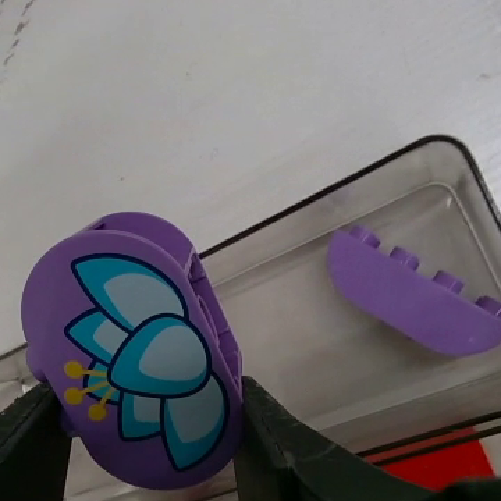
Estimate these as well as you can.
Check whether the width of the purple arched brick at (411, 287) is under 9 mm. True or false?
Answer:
false
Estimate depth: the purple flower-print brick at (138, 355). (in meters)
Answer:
Around 0.116 m.
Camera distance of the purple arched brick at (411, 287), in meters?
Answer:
That's 0.173 m.
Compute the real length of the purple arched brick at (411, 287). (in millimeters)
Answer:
Approximately 59 mm.
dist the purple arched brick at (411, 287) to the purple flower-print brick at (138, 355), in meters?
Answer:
Approximately 0.103 m.
